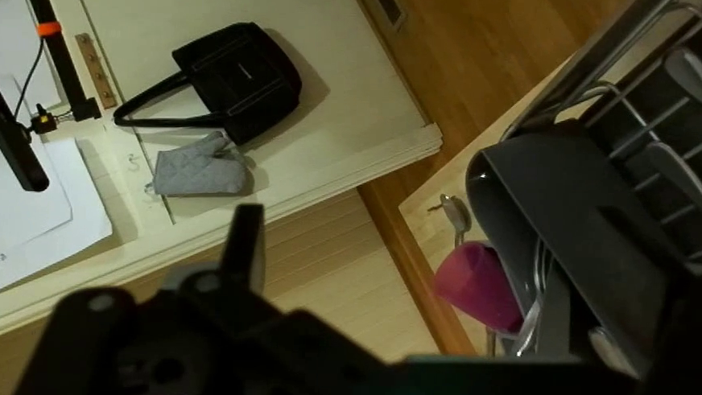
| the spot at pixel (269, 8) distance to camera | 8 feet |
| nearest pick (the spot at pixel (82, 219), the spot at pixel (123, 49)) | the spot at pixel (82, 219) |
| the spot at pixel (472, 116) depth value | 7 feet |
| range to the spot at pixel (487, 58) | 7 feet |
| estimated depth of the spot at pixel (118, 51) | 7 feet |
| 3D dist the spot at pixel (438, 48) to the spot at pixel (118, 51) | 4 feet |
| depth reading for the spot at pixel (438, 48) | 7 feet |
